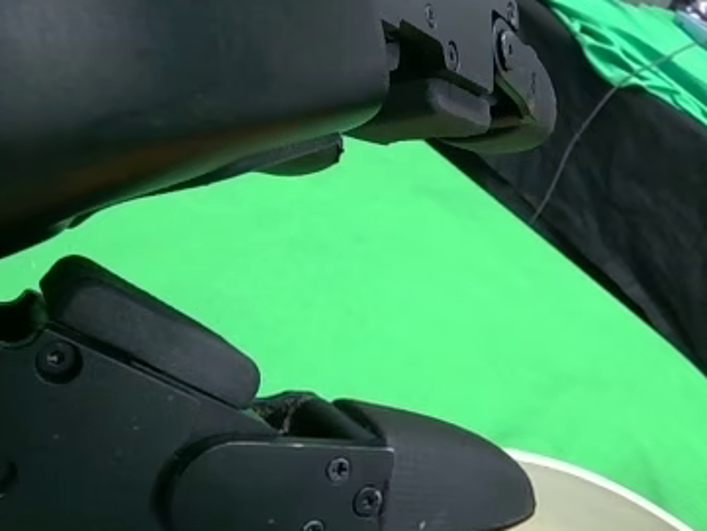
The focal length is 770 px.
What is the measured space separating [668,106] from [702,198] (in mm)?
113

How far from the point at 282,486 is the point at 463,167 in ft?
3.03

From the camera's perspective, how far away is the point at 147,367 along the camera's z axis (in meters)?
0.08

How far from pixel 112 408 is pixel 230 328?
1.074 ft

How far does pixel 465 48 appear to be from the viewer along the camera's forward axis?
110 millimetres

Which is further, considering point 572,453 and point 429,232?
point 429,232

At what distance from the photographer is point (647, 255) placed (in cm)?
92.3

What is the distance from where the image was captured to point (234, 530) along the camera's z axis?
3.31 inches

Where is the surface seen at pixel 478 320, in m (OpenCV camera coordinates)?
(0.084, 0.037, 0.506)

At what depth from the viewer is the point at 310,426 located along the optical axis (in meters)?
0.10

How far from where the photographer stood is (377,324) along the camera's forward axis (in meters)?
0.46

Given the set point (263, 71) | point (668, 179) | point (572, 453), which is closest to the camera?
point (263, 71)

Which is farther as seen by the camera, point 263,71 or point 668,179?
point 668,179

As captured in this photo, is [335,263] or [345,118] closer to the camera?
[345,118]

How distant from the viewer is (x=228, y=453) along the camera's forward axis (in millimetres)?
83

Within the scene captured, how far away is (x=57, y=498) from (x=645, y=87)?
2.935ft

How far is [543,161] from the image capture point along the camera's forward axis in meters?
0.95

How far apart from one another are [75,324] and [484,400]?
0.38 m

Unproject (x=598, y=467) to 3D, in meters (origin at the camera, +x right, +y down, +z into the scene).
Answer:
(0.140, 0.115, 0.422)

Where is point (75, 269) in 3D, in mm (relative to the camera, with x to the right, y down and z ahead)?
(-28, 1, 80)

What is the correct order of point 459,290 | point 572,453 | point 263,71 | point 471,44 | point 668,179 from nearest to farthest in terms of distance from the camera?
1. point 263,71
2. point 471,44
3. point 572,453
4. point 459,290
5. point 668,179

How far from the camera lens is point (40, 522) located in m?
0.07

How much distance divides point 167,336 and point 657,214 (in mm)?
907
